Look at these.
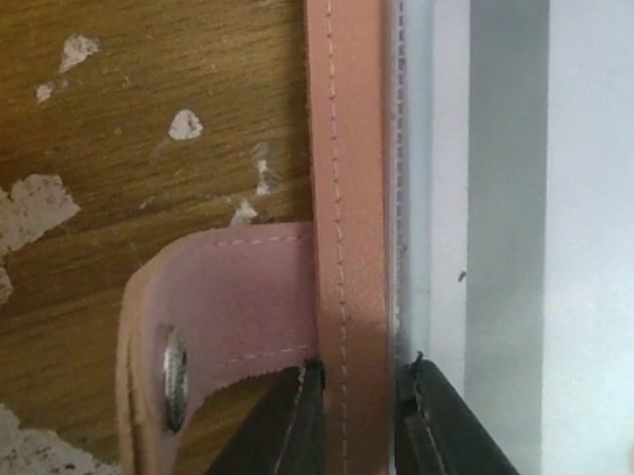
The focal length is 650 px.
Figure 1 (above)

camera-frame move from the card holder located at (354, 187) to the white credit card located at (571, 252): 0.03m to the right, 0.01m down and 0.00m forward
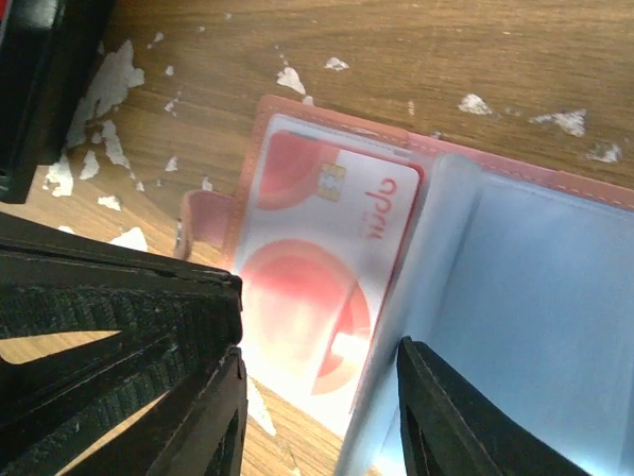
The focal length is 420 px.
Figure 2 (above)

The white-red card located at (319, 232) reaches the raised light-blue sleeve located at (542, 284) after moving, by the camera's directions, 0.06m to the right, 0.01m down and 0.03m back.
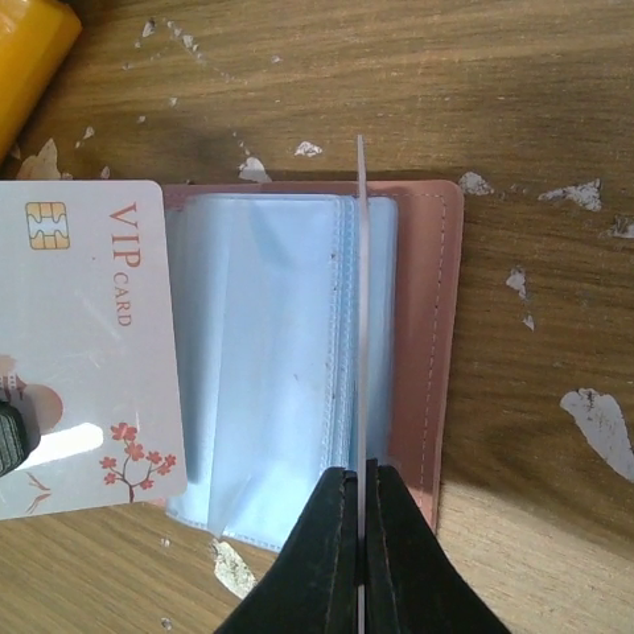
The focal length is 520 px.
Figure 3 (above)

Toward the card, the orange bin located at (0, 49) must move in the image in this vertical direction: down.
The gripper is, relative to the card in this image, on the right.
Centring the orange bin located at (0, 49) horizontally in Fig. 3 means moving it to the right.
